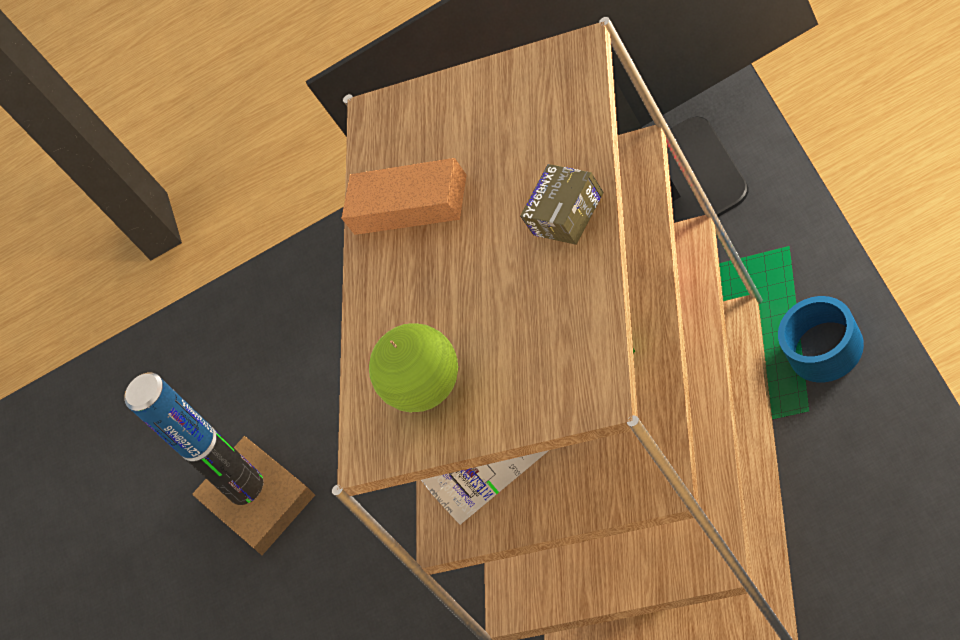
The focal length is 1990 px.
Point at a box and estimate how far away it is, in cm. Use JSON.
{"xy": [404, 196], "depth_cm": 200.4}
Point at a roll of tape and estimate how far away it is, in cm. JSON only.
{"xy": [813, 317], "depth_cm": 241.9}
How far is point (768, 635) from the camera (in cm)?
222.4
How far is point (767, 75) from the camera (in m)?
3.498
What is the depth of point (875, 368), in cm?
236.9
